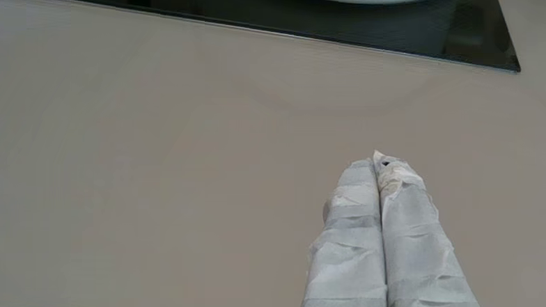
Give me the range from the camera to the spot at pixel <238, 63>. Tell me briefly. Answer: I'd estimate 37.0 centimeters.
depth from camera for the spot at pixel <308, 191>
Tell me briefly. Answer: 28.4 centimeters.
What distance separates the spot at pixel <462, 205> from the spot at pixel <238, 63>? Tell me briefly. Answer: My estimate is 20.4 centimeters.
